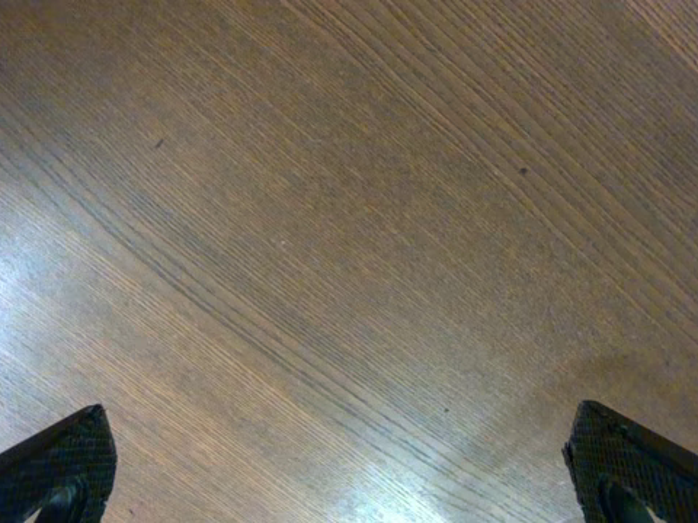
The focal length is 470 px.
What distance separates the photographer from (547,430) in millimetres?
286

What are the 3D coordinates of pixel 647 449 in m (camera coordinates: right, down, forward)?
(0.046, 0.029, 0.073)

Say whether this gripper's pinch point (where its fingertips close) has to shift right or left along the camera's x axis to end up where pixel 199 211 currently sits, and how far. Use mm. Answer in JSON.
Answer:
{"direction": "left", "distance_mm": 83}

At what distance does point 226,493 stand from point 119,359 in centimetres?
11.2

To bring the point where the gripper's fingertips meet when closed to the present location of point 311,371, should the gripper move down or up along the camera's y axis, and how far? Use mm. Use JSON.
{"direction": "down", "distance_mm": 32}

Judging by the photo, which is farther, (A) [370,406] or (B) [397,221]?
(A) [370,406]

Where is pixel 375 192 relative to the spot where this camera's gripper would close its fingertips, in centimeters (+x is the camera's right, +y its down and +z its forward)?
(1.6, -7.2, 16.4)

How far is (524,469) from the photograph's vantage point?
0.960ft

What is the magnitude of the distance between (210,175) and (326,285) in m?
0.090

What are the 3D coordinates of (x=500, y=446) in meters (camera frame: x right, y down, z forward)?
(0.093, 0.114, 0.290)

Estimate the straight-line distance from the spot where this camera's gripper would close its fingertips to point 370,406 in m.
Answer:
0.201

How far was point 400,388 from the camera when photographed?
28.4cm

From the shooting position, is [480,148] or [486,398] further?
[486,398]

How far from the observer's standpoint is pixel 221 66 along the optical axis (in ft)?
0.814

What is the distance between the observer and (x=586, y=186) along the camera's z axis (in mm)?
252

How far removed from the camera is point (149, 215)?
26.9cm

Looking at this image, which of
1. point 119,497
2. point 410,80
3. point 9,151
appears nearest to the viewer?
point 410,80

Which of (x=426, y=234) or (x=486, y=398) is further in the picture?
(x=486, y=398)

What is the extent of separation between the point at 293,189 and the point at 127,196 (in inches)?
3.76

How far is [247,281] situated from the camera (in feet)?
0.900

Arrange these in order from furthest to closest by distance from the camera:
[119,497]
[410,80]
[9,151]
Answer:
[119,497] > [9,151] > [410,80]

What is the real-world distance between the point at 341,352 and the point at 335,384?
21mm

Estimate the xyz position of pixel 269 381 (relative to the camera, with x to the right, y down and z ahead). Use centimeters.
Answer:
(-4.8, 7.3, 28.8)

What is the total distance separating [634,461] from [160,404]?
28.2cm

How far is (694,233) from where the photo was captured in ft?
0.835

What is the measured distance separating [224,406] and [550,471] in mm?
207

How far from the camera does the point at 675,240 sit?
0.839 feet
